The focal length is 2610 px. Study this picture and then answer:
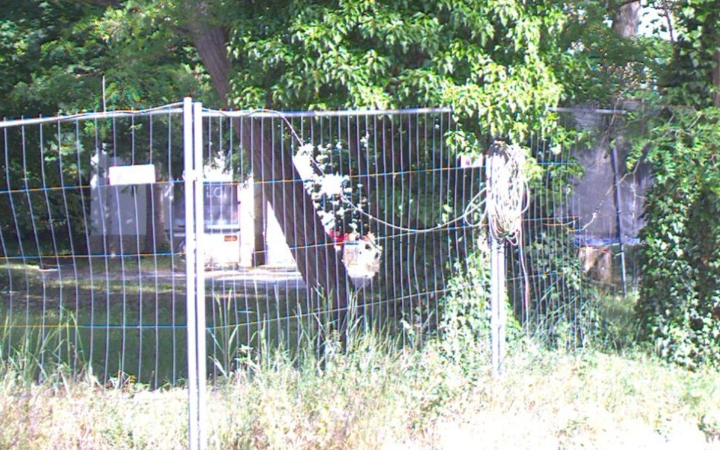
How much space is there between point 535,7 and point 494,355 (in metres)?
2.77

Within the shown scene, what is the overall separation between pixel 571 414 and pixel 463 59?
7.06 feet

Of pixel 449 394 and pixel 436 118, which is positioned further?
pixel 436 118

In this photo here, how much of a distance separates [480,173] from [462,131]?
41cm

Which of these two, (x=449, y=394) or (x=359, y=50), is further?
(x=359, y=50)

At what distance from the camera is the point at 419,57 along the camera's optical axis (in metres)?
15.2

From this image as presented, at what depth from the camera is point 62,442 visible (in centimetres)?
1283

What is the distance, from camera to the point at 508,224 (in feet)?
52.1

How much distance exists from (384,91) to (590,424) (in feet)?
7.45

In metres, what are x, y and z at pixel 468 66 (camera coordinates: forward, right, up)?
(15.23, 0.63, 0.92)

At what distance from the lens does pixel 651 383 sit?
55.1ft

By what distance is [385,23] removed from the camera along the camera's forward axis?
1520 centimetres

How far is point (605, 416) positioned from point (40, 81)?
56.6 feet

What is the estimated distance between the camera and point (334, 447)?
41.2ft

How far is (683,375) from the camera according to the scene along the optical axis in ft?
56.9

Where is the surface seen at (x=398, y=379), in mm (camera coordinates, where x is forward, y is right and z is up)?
(14151, 209, -832)

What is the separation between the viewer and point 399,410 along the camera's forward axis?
13.0 meters

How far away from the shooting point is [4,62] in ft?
104

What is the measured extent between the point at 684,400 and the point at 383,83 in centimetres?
294

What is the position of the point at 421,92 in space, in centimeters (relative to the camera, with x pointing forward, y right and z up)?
(1561, 37, 78)
